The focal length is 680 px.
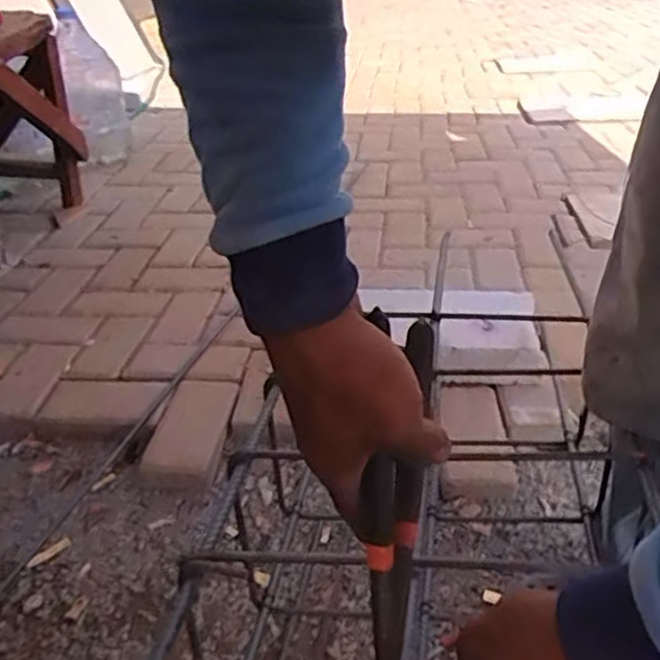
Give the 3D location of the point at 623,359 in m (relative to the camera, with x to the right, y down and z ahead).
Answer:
(0.232, 0.023, 0.531)

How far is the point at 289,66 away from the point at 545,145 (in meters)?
2.106

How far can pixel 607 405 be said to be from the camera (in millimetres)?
561

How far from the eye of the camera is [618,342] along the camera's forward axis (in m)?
0.533

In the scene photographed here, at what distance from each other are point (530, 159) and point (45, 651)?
72.71 inches

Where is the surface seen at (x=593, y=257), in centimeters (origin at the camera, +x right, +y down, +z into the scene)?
(60.1, -16.5, 152.4)

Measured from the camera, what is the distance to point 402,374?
308 mm

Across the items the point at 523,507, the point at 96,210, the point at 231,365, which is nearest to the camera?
the point at 523,507

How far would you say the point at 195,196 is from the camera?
6.078ft

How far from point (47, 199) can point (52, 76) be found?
329 millimetres

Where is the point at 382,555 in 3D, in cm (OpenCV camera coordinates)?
(2.6, 11.0, 34.2)

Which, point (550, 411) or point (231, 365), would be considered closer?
point (550, 411)

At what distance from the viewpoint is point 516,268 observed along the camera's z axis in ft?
4.894

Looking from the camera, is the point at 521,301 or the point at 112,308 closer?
the point at 521,301

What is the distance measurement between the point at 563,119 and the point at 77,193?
1667mm

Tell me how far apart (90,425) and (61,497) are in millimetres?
122

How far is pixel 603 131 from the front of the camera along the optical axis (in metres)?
2.234

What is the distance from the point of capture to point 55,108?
1.719 meters

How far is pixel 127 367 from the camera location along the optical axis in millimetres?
1219

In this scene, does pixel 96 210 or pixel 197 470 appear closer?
pixel 197 470

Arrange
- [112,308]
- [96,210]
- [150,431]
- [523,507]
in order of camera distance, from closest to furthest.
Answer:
[523,507] < [150,431] < [112,308] < [96,210]

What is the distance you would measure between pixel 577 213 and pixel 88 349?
1.192 metres

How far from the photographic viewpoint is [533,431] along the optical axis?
1041 millimetres
